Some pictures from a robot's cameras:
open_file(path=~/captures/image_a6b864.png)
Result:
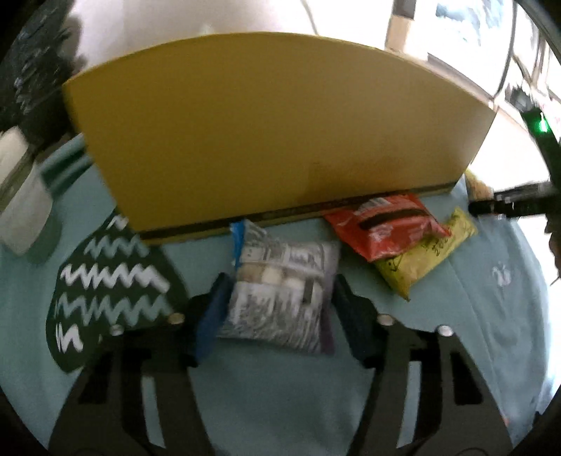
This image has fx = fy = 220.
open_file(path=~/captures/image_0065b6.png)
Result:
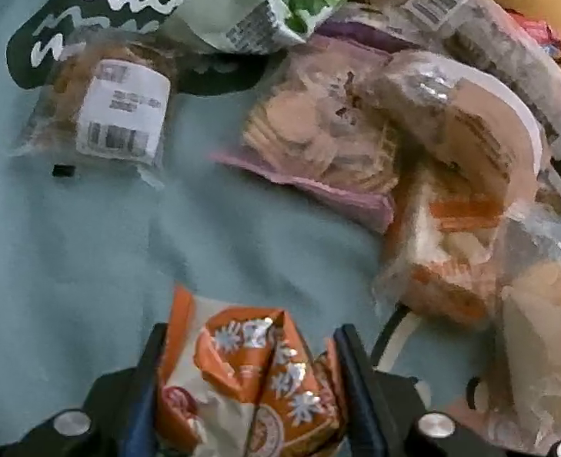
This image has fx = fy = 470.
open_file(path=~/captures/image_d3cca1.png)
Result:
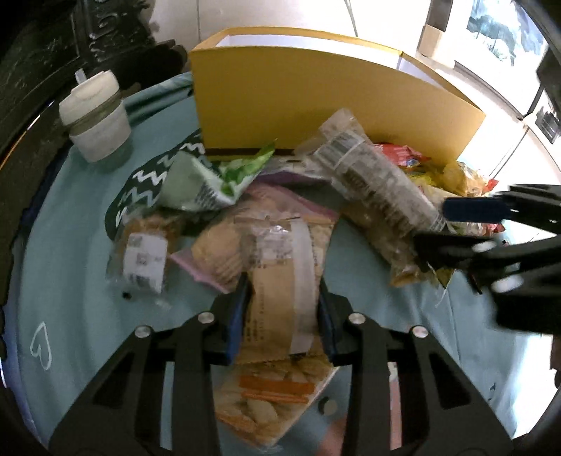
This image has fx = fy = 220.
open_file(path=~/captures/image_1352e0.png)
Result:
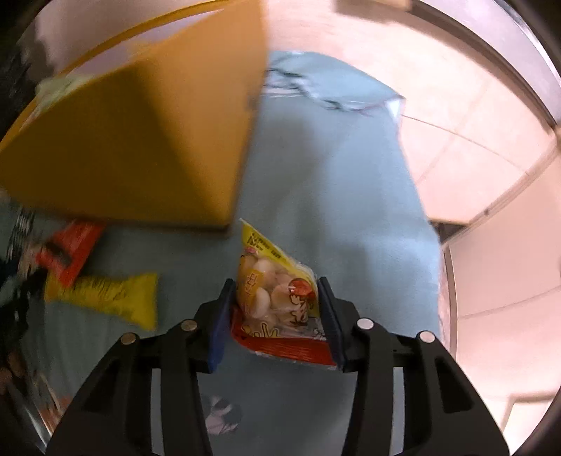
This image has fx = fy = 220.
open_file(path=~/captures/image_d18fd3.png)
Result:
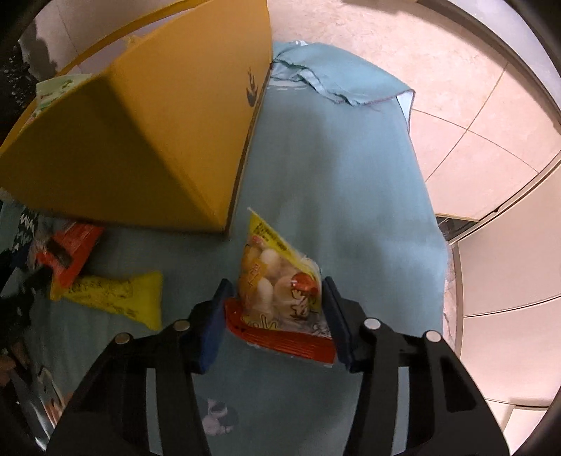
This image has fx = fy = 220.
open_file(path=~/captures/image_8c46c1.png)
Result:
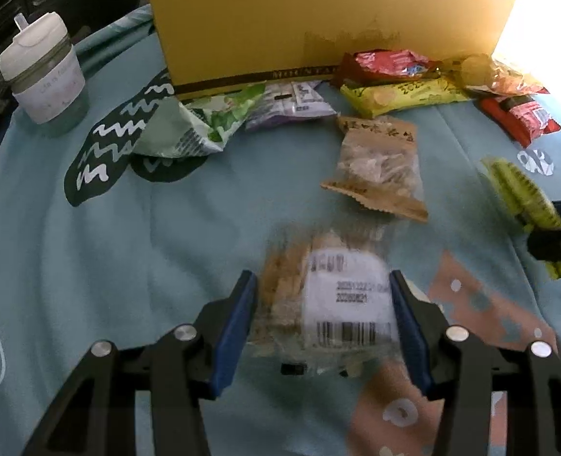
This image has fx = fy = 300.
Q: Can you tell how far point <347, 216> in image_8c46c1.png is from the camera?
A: 182 mm.
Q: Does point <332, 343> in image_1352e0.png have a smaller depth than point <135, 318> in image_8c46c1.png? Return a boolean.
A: True
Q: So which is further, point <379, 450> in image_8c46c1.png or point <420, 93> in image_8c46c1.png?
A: Point <420, 93> in image_8c46c1.png.
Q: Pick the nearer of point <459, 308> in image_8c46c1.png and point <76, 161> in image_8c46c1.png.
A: Point <459, 308> in image_8c46c1.png.
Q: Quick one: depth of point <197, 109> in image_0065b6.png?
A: 217 mm.
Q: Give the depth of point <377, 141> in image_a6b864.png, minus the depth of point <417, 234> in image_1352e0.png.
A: -28 mm.
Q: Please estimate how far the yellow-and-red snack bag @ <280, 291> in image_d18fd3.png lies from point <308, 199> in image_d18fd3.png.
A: 72 mm.
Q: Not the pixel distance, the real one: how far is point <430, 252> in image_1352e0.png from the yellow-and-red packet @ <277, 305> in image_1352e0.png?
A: 120 mm.
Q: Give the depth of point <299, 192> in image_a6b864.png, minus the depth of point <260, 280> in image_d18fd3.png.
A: 30 mm.
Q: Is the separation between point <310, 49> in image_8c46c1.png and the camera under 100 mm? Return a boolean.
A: False
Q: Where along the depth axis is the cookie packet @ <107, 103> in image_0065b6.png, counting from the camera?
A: 177 mm.
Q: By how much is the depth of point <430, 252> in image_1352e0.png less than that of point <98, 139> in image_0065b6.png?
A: 45 mm.
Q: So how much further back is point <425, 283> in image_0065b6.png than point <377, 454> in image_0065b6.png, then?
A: 98 mm.
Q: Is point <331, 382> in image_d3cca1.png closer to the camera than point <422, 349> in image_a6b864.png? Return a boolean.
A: False
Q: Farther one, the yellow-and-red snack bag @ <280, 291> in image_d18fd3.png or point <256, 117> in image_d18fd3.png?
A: Point <256, 117> in image_d18fd3.png.
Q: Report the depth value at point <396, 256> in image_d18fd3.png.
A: 125 mm.
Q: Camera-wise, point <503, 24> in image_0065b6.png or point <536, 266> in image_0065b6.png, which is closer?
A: Point <536, 266> in image_0065b6.png.
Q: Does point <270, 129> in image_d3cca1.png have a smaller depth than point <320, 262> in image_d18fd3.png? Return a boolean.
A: False
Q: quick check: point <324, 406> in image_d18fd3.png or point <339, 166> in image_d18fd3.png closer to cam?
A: Point <324, 406> in image_d18fd3.png.
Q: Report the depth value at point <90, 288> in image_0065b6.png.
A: 168 mm.
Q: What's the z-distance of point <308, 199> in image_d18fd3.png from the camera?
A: 146 mm.
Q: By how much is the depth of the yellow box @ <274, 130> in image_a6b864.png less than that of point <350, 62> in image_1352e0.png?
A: 156 mm.
